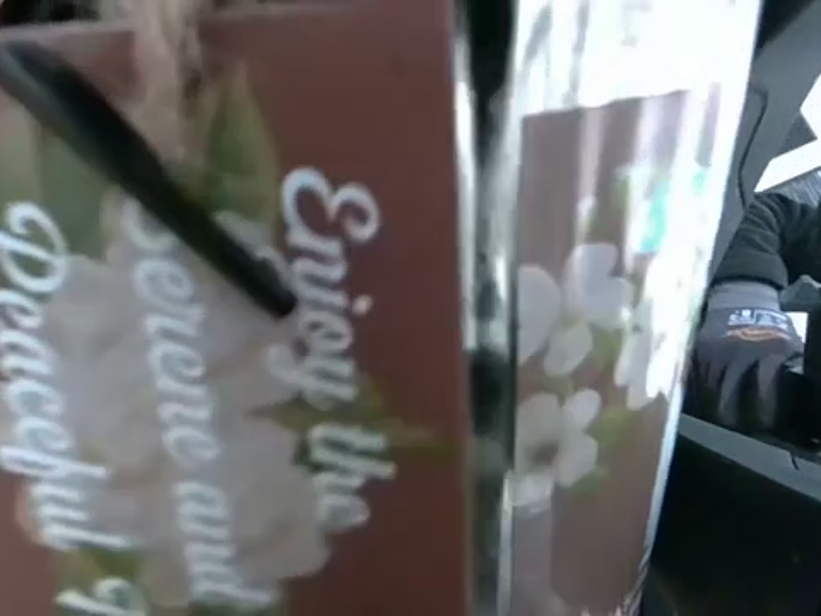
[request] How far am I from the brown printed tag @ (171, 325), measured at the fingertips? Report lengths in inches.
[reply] 2.8 inches.
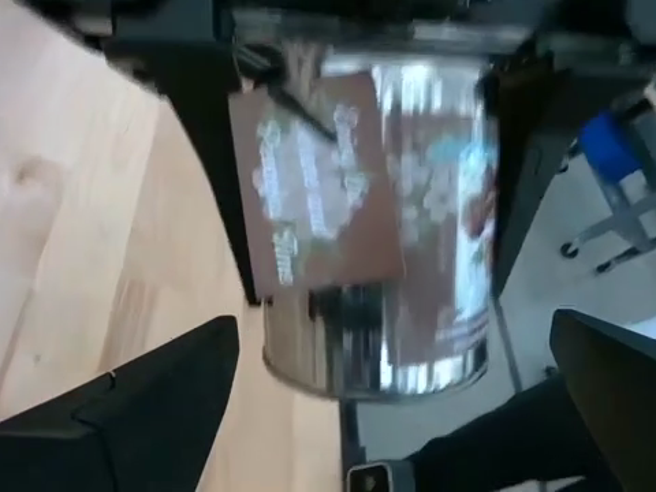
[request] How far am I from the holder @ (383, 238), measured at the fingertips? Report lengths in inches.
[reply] 0.9 inches.
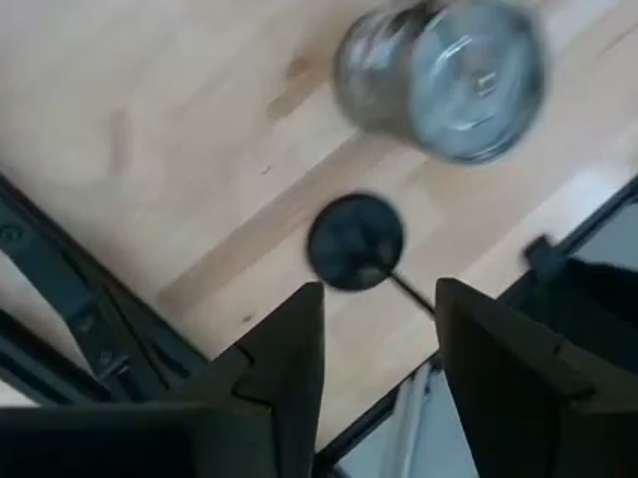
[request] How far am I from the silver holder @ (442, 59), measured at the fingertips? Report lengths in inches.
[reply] 5.2 inches.
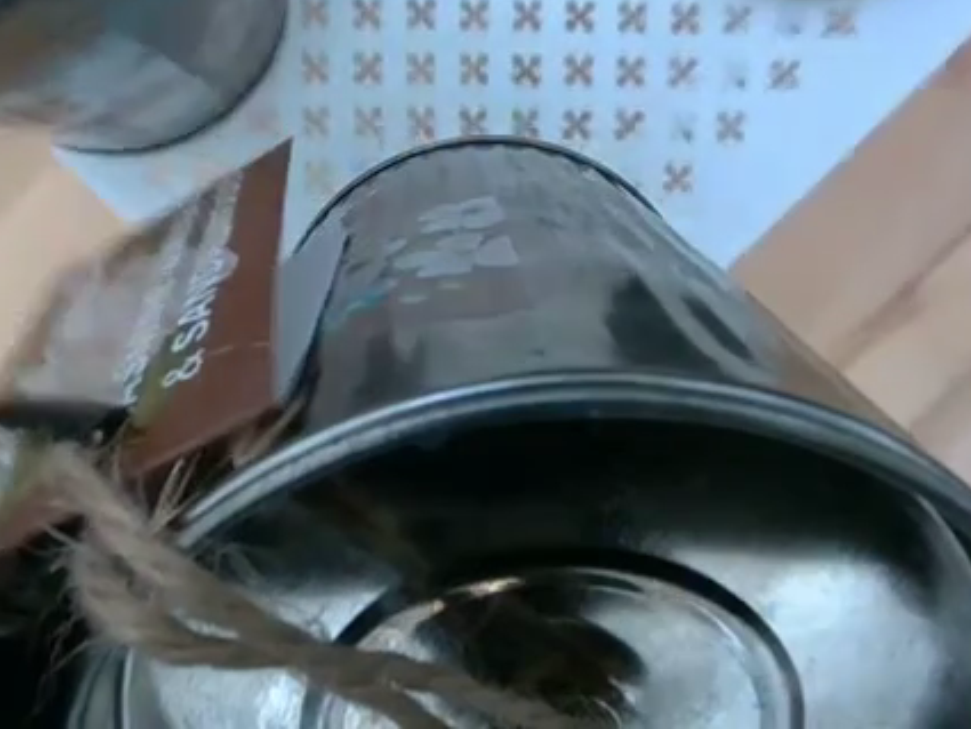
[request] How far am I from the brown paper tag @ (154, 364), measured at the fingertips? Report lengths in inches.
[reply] 2.2 inches.
